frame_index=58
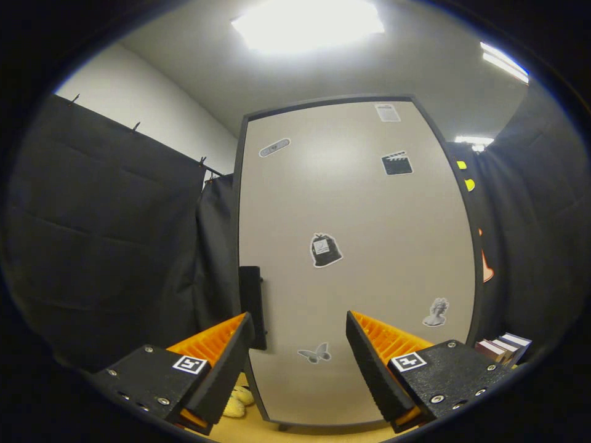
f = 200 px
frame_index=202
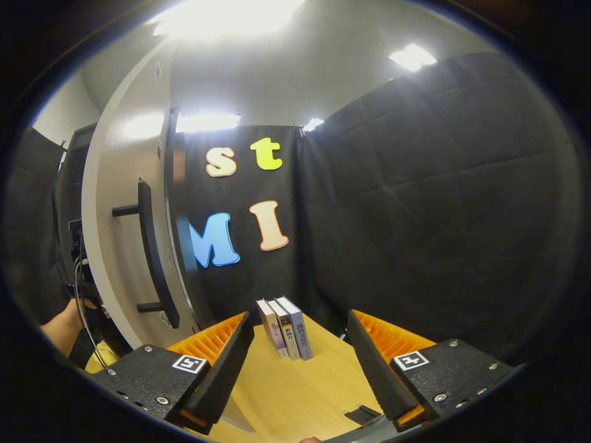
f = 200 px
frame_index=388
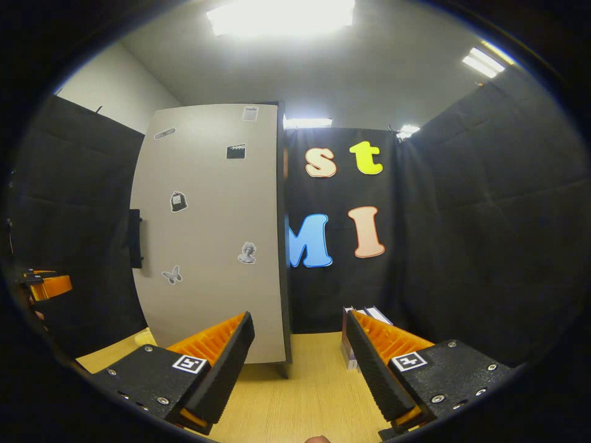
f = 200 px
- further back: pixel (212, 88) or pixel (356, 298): Pixel (212, 88)
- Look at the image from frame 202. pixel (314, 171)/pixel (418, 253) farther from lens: Pixel (314, 171)
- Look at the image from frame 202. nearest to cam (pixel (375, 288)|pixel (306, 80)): Pixel (375, 288)
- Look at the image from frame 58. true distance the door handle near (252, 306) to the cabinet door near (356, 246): 6.3 inches
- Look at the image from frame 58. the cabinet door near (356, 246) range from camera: 9.2 inches
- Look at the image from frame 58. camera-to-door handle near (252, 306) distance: 9.0 inches
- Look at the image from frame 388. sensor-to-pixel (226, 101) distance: 71.6 inches
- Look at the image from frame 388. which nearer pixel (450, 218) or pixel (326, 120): Pixel (450, 218)
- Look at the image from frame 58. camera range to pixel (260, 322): 8.7 inches
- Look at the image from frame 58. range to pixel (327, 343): 8.2 inches
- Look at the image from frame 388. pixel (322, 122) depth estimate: 87.8 inches
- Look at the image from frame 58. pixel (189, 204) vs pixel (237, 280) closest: Pixel (237, 280)
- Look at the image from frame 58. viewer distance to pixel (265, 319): 9.4 inches
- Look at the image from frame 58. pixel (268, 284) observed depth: 9.9 inches
